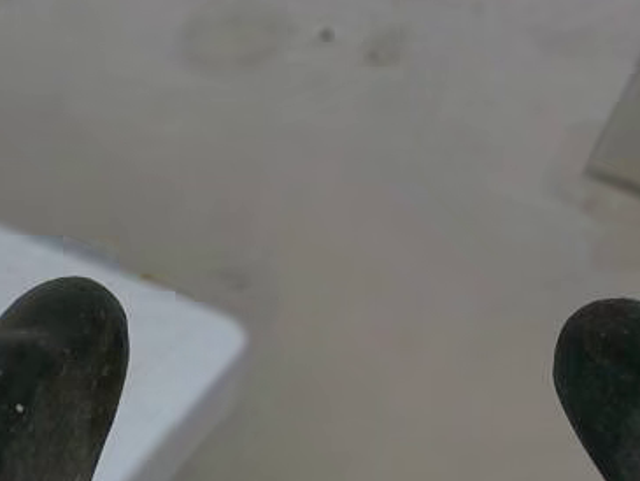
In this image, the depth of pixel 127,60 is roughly 49 centimetres.
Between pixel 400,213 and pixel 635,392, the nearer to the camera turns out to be pixel 635,392.
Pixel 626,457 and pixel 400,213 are 39 centimetres apart.
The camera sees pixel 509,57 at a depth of 42 centimetres.
